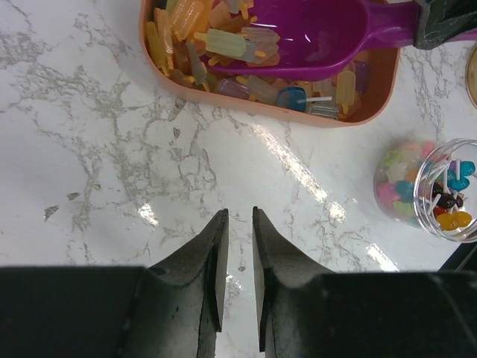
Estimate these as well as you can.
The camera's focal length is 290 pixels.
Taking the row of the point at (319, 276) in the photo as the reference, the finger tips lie above it.
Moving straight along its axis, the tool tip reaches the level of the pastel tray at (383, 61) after 14.2 cm.
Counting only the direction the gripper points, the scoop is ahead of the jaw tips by 13.5 cm.
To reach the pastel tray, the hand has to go right.
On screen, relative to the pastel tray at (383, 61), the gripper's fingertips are lower.
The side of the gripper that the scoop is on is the right.
